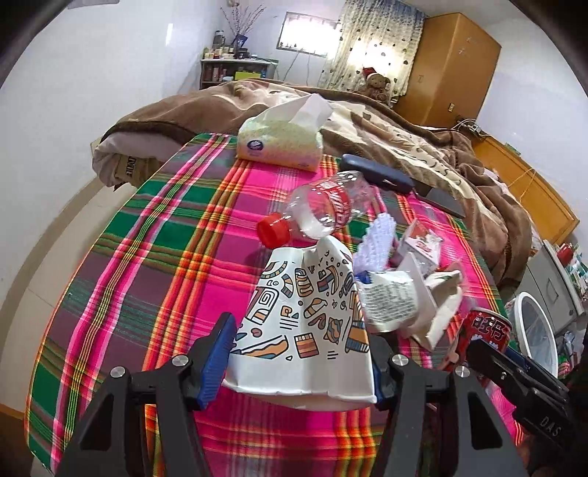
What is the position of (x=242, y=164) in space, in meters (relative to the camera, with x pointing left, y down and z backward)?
(0.075, -0.145, -0.324)

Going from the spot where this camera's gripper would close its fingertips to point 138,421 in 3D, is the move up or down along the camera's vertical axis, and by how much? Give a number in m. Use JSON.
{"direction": "down", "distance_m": 0.023}

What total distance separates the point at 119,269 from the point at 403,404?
225 mm

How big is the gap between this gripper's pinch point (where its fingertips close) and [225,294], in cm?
7.2

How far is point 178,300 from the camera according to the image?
6.47 inches

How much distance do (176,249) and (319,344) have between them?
164 mm

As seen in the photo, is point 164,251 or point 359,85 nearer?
point 164,251

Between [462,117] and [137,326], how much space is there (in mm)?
2444

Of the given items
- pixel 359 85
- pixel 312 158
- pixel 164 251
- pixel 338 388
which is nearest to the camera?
pixel 338 388

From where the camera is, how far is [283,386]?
85mm

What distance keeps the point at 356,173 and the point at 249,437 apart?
0.280 m

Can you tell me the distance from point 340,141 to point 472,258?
0.423 m

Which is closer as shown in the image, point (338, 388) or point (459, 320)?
point (338, 388)

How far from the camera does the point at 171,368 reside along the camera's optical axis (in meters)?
0.067

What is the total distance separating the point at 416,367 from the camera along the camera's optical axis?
0.220ft

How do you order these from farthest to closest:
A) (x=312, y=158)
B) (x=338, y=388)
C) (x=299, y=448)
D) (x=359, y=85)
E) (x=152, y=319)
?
(x=359, y=85) → (x=312, y=158) → (x=152, y=319) → (x=299, y=448) → (x=338, y=388)

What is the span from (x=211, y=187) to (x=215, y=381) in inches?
9.83

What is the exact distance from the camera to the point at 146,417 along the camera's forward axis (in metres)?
0.098

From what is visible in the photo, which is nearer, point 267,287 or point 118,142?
point 267,287

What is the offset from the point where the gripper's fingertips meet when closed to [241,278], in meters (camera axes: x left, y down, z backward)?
(0.043, -0.017, -0.062)

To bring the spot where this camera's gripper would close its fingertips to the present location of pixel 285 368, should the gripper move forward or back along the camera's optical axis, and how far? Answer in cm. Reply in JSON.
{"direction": "back", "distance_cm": 3.9}

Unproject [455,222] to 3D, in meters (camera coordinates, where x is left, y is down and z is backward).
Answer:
(-0.337, -0.073, -0.370)

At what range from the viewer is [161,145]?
0.441 meters

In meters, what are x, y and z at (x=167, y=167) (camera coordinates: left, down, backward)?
(0.187, -0.137, -0.285)

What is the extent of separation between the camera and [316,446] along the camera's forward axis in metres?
0.112

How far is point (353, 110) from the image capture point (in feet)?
3.753

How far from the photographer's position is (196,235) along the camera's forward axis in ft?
0.696
